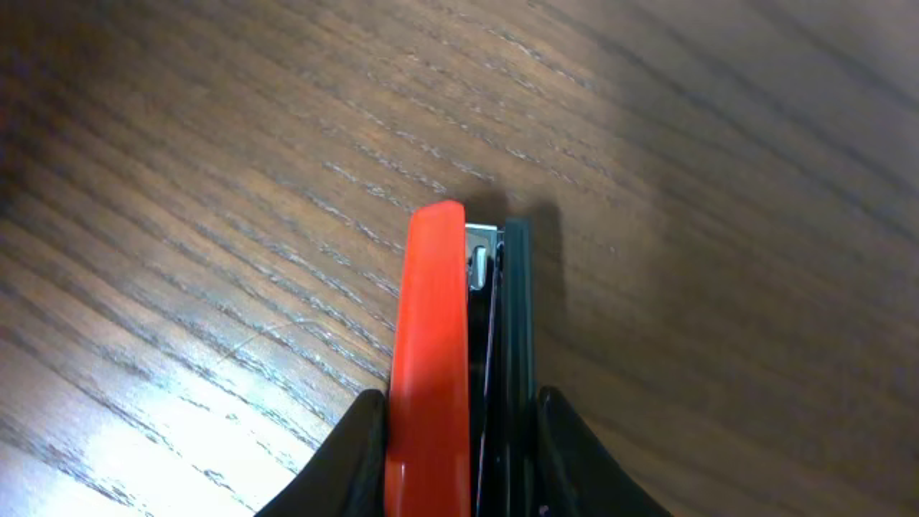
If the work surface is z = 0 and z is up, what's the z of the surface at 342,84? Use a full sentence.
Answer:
Relative to the work surface, the height of the surface at 342,84 is 0.0 inches.
